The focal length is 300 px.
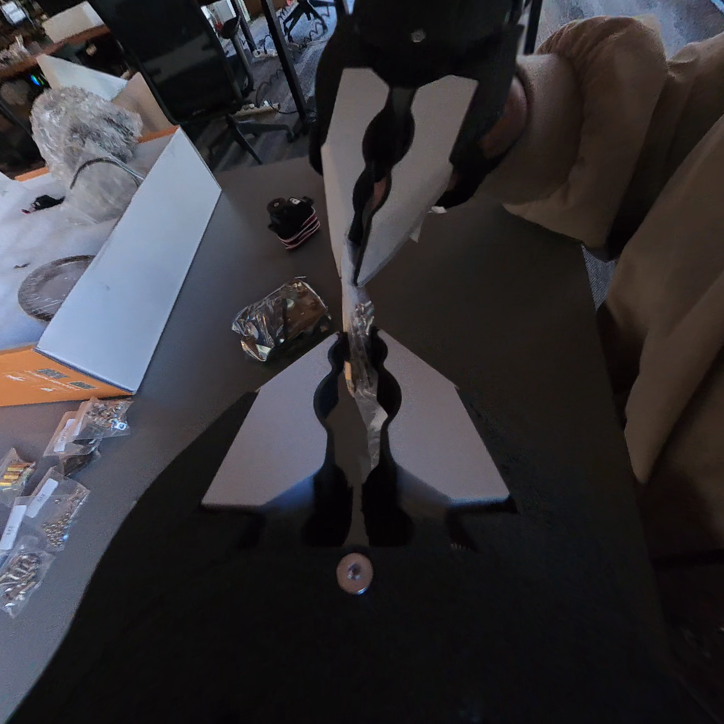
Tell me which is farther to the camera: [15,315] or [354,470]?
[15,315]

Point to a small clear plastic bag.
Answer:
[358,313]

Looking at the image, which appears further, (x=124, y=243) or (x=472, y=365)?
(x=124, y=243)

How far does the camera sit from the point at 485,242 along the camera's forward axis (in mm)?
281

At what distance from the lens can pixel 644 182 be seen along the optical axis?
0.704ft

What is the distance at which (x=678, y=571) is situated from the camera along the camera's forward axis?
0.154 m

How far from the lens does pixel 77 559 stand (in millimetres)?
228

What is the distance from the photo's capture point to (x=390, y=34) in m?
0.139

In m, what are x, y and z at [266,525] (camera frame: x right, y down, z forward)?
(-0.019, 0.033, 0.062)

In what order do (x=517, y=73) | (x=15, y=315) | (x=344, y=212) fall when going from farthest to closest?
(x=15, y=315)
(x=517, y=73)
(x=344, y=212)

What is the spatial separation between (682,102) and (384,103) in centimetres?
19.8

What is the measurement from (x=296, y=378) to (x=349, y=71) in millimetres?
150

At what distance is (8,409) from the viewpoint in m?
0.331

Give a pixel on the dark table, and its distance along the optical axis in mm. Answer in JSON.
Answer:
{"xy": [490, 333], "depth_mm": 236}

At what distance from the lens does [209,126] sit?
2652 millimetres

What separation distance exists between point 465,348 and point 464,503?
185 millimetres

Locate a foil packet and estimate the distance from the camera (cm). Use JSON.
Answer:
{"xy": [282, 319], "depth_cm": 25.9}

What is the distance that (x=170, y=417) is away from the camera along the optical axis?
27.2cm

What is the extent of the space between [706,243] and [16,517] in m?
0.490

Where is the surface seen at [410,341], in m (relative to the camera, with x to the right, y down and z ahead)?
(0.040, -0.017, 0.250)
